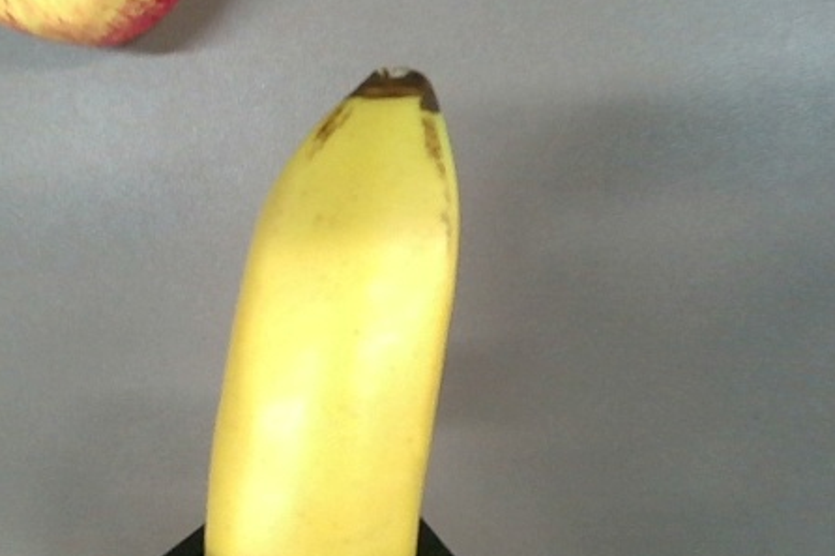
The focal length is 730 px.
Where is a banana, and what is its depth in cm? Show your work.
Pixel: (322, 442)
Opposite edges: (221, 394), (435, 411)
Size in the image = √((435 - 221)² + (411 - 394)²) = 215 px
Real size ≈ 3.4 cm
Distance = focal length · real size / size in the image = 730 · 3.4 / 215 = 11.5 cm
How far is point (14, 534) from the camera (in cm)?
29.5
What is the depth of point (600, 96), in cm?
24.2
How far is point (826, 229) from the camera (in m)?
0.246
